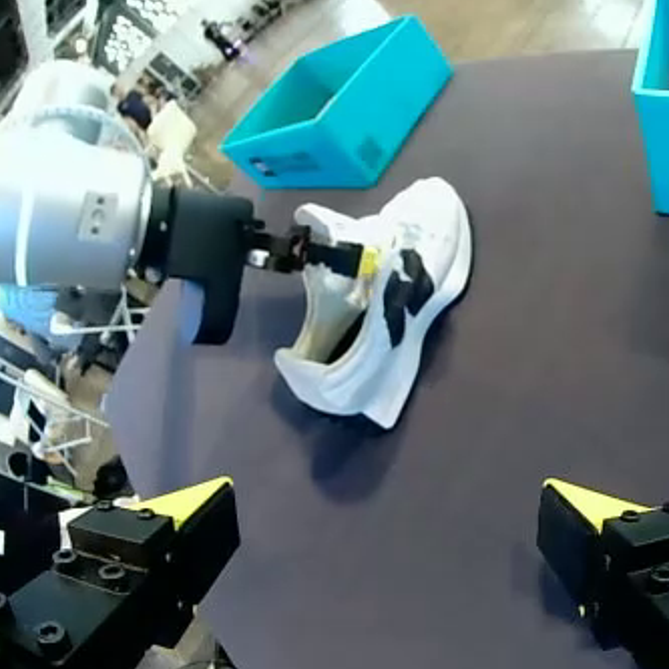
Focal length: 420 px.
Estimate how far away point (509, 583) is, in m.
0.277
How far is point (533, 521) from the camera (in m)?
0.292
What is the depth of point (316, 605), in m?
0.354
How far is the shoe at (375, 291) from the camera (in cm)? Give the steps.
Real size ≈ 21.2 cm
Edges: (357, 414), (389, 203)
Size in the image = √((389 - 357)² + (414 - 203)²) = 213 px
Distance = focal length × real size / size in the image = 420 × 21.2 / 213 = 41.8 cm
